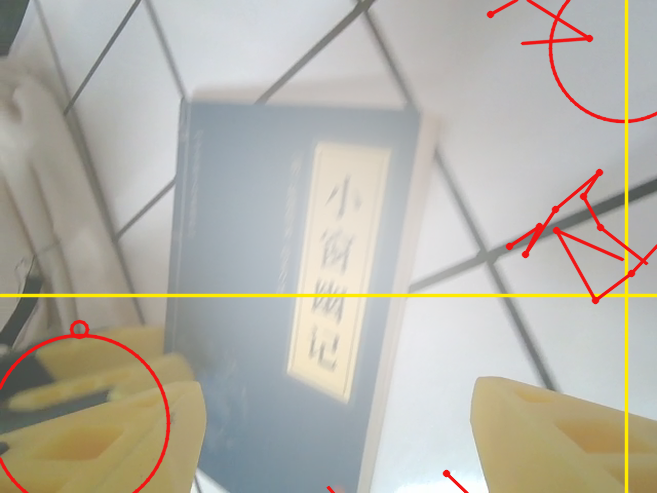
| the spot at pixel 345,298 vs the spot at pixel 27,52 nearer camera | spot at pixel 345,298 |
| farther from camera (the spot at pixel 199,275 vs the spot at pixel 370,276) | spot at pixel 199,275 |
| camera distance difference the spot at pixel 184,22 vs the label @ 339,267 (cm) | 5.3 |
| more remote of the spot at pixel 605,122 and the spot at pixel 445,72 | spot at pixel 445,72 |
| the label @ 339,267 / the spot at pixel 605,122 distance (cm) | 9.1 |
